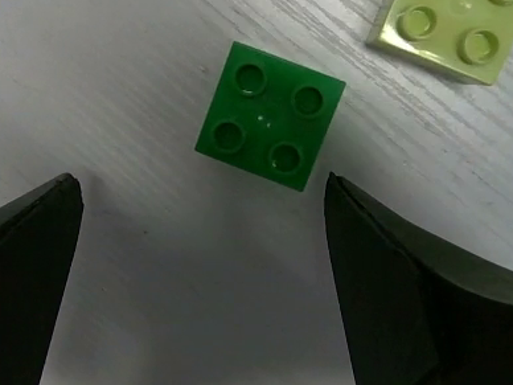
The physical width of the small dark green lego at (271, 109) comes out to 3 centimeters.
